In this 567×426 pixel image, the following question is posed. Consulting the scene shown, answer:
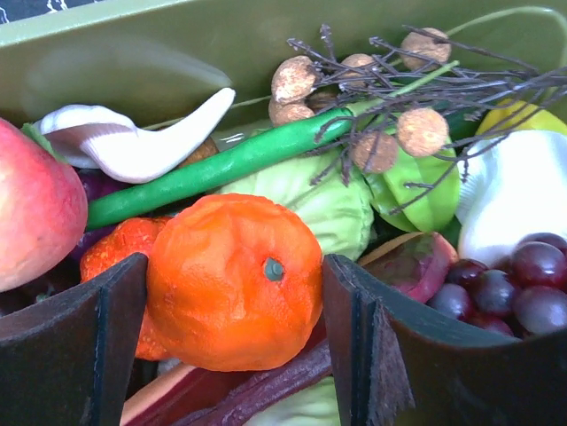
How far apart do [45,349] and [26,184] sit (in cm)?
8.4

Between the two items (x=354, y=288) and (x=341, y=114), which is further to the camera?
(x=341, y=114)

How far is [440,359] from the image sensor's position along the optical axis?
0.062m

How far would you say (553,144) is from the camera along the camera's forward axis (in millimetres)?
198

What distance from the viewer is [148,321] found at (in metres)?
0.162

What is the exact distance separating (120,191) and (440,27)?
0.193m

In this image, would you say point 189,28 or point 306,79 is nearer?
point 189,28

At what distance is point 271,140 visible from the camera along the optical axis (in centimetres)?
19.0

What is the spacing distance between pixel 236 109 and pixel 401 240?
0.415 feet

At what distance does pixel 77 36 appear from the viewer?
130 millimetres

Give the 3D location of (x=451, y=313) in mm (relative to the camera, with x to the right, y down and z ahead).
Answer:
(76, 46, 178)

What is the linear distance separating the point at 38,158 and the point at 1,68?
0.034m

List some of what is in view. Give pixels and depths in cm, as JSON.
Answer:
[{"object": "orange toy fruit", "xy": [235, 280], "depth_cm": 12.5}, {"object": "grapes", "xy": [547, 276], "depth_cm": 16.5}, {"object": "matt olive plastic bin", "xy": [103, 54], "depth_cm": 14.4}]

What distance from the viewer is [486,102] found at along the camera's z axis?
197 millimetres

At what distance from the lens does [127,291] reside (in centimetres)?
11.9

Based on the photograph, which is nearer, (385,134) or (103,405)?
(103,405)

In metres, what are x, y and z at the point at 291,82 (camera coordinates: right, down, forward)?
(0.003, -0.064, 0.191)

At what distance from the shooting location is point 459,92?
0.199 metres
